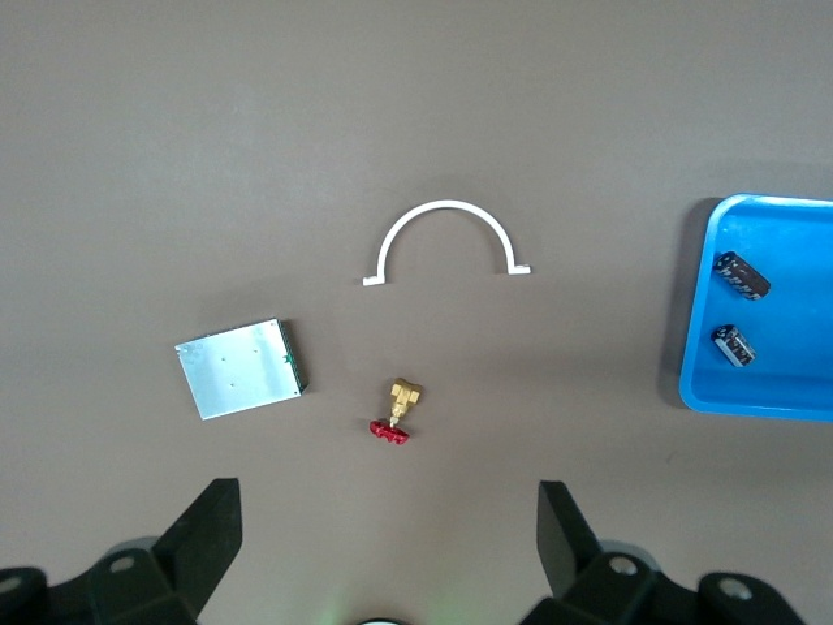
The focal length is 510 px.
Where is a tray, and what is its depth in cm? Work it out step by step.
Pixel: (782, 235)
Edge pixels: (755, 416), (768, 196)
Span in pixels = √((768 − 755)² + (416 − 196)²) = 220 px
Actual span ≈ 26.5 cm
Depth = focal length × actual span / span in pixels = 510 × 26.5 / 220 = 61.4 cm
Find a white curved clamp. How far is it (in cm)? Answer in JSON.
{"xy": [516, 270], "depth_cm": 59.3}
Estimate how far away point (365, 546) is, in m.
0.69
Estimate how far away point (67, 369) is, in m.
0.65
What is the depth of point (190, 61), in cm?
57.7
